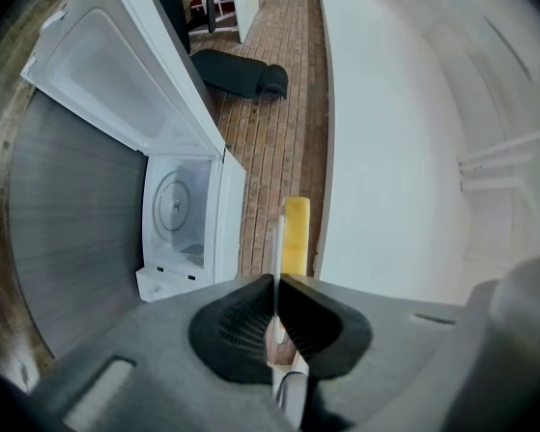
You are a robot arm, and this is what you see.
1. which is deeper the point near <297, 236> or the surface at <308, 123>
The surface at <308, 123>.
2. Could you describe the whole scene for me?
A gripper with black fingertips reaches in from the bottom of a wide-angle view, with a yellow item just past its tips. To the left is a white appliance with its door open, and a brown, brick- or plank-patterned surface runs up the middle beside a large white area on the right. A dark padded object sits near the top.
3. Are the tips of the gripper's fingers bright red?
No, they are black.
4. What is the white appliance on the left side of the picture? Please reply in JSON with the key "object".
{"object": "microwave oven"}
